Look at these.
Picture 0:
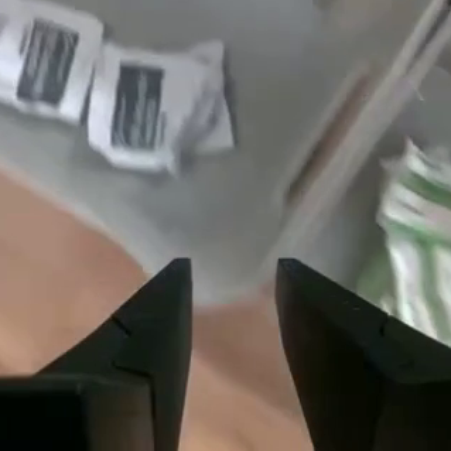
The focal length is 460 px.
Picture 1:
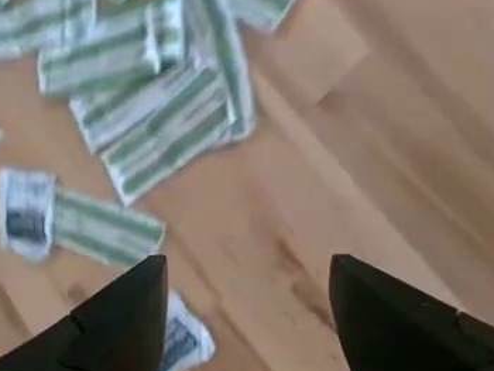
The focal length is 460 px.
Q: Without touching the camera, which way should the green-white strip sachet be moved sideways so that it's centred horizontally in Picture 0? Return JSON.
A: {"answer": "left"}
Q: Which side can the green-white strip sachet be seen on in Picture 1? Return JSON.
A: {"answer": "left"}
